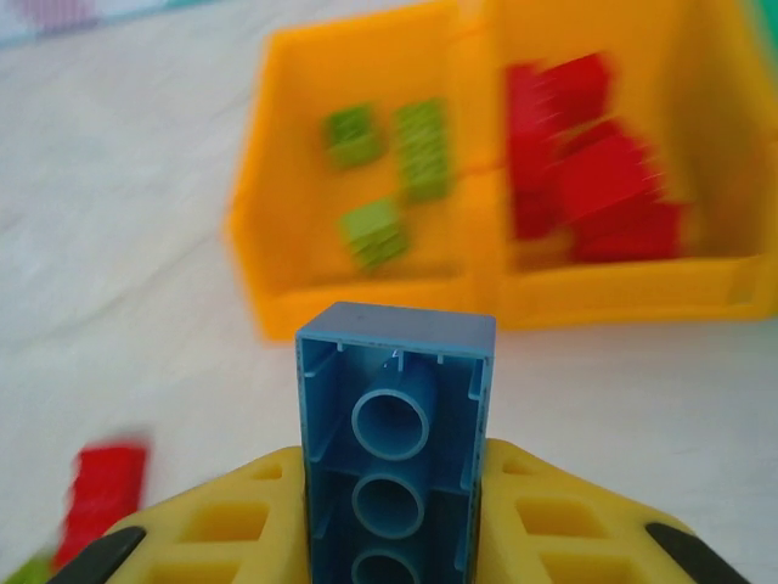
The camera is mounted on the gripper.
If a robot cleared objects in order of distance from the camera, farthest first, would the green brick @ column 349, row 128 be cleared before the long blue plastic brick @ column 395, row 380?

Yes

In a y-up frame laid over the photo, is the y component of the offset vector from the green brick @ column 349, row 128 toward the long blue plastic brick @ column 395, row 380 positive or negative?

Negative

